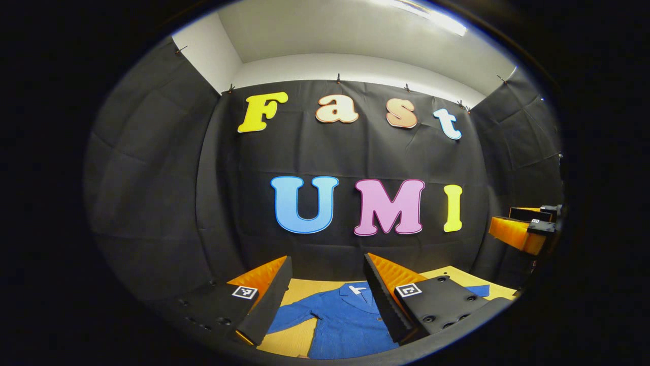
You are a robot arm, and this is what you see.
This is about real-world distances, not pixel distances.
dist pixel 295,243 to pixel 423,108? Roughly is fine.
About 1.18 m.

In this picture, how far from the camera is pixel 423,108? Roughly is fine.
About 0.76 m.

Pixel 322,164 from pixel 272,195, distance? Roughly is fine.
About 0.31 m.

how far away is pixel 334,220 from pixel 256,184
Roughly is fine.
About 0.46 m.

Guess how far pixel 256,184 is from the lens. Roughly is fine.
About 0.80 m.

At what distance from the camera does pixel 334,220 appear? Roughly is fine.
About 0.78 m.

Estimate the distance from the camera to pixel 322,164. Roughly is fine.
About 0.79 m.

